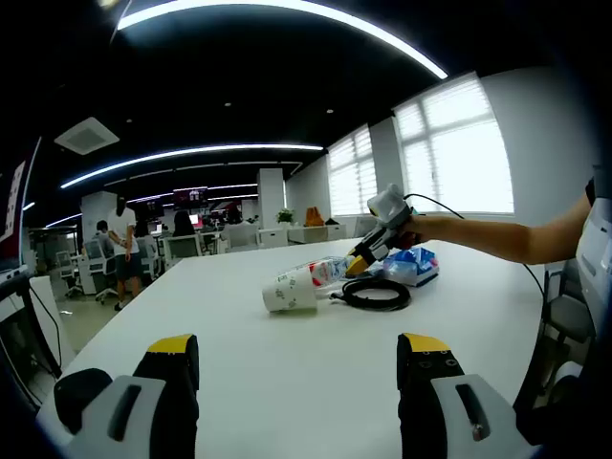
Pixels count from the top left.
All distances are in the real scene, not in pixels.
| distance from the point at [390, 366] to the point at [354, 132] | 4.88 metres |
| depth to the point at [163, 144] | 3.31 metres |
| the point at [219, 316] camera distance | 0.32 metres |
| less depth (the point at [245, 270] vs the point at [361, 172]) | the point at [245, 270] |
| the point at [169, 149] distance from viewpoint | 3.58 metres |
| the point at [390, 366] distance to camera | 0.17 metres |
